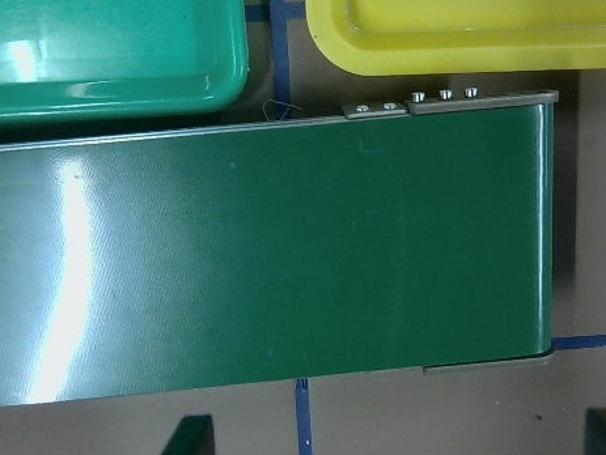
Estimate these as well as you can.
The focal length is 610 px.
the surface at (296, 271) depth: 34.5 cm
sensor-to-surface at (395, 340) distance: 35.5 cm
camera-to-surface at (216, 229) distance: 34.0 cm
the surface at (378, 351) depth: 35.7 cm
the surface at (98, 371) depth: 36.6 cm
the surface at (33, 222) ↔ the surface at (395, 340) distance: 21.2 cm
